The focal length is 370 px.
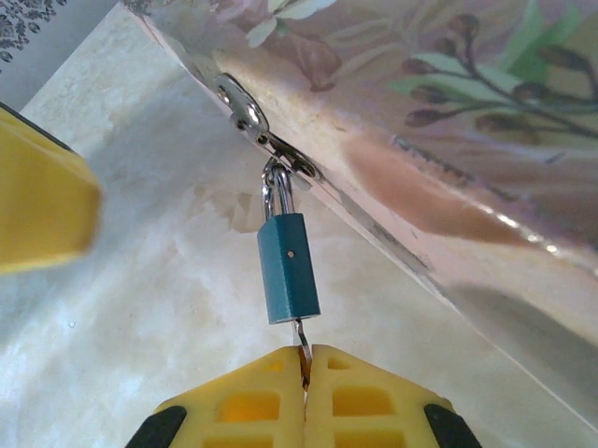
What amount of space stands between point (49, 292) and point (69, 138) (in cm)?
18.7

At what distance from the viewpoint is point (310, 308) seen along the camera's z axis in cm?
8.2

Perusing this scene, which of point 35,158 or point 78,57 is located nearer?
point 35,158

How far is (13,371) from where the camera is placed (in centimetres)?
20.6

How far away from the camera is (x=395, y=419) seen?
60 millimetres

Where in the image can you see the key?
[300,334]

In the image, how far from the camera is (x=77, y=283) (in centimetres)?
22.0

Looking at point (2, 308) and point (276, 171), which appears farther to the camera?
point (2, 308)

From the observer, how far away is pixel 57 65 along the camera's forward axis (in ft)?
1.887

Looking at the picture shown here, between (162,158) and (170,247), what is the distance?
0.264ft

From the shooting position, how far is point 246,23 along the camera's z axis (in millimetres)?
84

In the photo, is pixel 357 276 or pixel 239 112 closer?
pixel 239 112

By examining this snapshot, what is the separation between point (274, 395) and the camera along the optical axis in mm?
69

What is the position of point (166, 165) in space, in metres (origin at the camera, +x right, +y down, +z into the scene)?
(-0.086, -0.040, 0.238)

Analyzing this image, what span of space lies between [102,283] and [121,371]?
62 millimetres

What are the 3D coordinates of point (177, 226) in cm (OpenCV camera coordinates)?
(-6.7, -0.1, 20.0)

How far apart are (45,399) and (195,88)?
0.713ft

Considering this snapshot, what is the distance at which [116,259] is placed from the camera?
0.700 ft

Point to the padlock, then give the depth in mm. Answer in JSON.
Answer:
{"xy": [288, 269], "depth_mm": 84}
